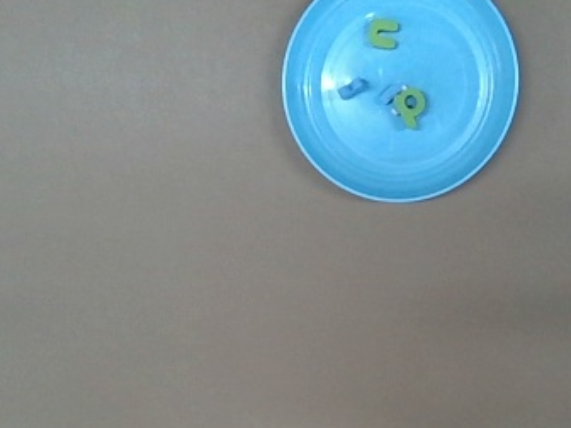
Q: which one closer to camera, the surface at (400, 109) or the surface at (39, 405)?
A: The surface at (400, 109)
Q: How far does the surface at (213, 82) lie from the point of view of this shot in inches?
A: 23.9 in
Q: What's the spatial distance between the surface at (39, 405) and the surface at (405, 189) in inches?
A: 16.7 in
